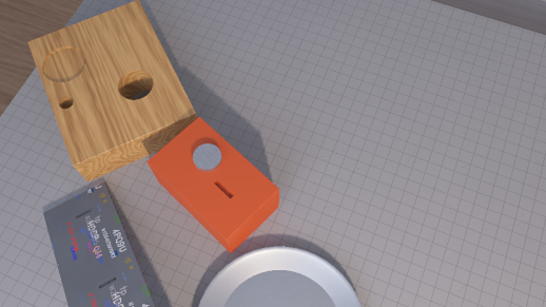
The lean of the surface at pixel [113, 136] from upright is 90 degrees.
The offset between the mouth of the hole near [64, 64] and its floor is 0.4 cm.
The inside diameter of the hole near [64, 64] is 5.3 cm.
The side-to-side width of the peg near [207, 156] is 3.1 cm.
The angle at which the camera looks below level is 65 degrees.
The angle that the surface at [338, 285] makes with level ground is 24 degrees.
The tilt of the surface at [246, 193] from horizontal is 0 degrees.
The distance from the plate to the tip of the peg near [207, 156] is 0.6 cm.
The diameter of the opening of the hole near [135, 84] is 4.2 cm.
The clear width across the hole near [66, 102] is 1.7 cm.
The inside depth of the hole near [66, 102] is 1.9 cm.
